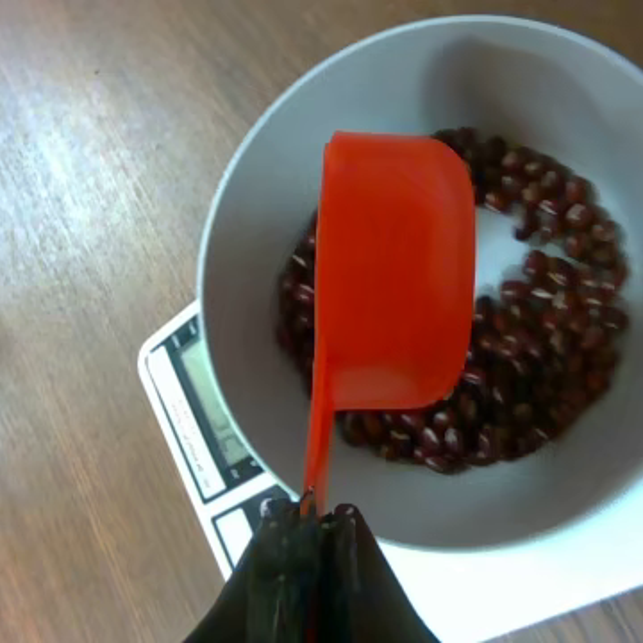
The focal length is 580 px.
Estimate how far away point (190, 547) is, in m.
0.254
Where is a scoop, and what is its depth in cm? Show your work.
Position in the image: (393, 286)
Edges: (316, 320), (471, 328)
Span in the image = sqrt((471 - 316)^2 + (328 - 320)^2) = 155 px
Physical span ≈ 3.0 cm
Depth = focal length * physical span / span in the image = 580 * 3.0 / 155 = 11.2 cm
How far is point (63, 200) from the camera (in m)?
0.297
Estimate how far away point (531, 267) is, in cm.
15.9
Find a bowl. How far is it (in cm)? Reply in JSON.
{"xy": [501, 74], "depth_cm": 13.9}
